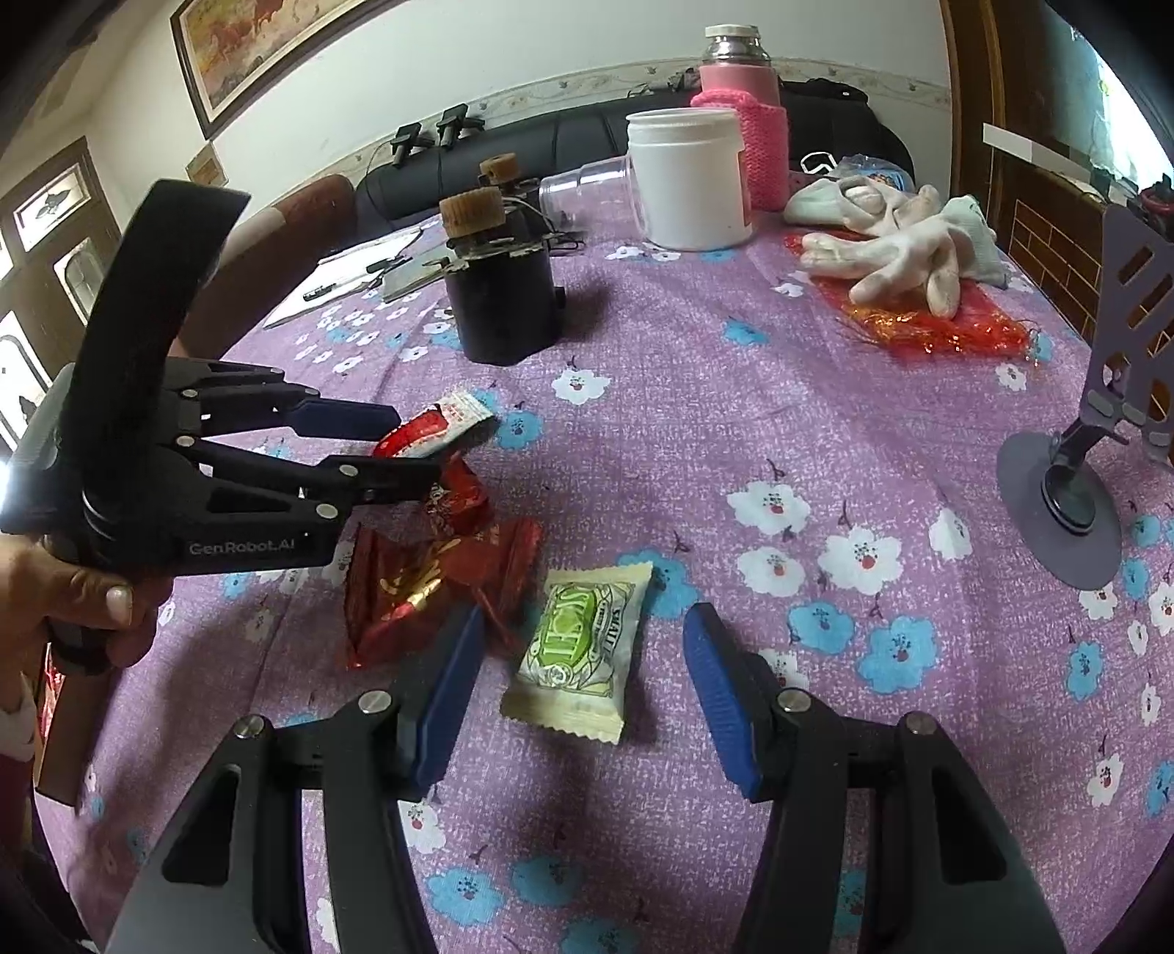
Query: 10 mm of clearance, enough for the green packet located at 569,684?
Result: No.
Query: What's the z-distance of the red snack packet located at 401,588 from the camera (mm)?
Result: Around 134 mm.
